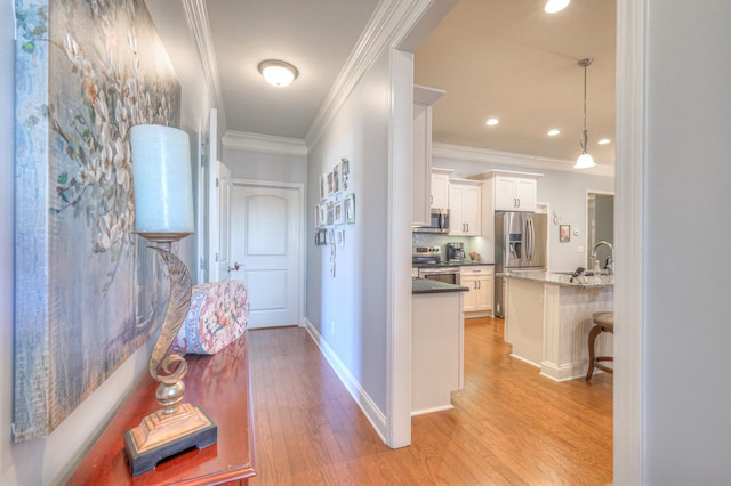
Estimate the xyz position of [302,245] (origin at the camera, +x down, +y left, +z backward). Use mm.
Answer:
(43, 947, -4629)

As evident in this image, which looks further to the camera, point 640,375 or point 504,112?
point 504,112

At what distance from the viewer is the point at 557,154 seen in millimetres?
5617

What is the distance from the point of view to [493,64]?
2770 millimetres

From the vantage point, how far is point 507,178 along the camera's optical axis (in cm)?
530

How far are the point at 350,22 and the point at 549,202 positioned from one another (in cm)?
538

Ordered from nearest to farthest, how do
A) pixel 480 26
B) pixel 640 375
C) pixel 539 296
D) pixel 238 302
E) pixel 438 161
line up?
pixel 640 375 → pixel 238 302 → pixel 480 26 → pixel 539 296 → pixel 438 161

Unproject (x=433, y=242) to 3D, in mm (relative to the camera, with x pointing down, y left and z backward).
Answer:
(-10, -1186, -5406)

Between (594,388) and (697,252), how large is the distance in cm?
283

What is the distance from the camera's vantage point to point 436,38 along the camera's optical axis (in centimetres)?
238

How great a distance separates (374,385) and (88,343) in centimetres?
183

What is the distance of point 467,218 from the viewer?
5371 mm

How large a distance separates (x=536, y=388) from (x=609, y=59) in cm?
293

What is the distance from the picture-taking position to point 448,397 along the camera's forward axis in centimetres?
240

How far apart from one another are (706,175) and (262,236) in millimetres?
4390

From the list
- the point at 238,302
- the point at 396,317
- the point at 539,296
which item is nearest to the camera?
the point at 238,302

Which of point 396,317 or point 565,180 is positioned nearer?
point 396,317

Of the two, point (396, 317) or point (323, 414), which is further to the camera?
point (323, 414)

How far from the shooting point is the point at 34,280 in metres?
0.51

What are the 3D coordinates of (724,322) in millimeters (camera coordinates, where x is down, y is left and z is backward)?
(141, -639, -551)

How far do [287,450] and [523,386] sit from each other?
2.07 m

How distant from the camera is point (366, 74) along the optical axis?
2.38 m

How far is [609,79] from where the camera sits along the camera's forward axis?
118 inches
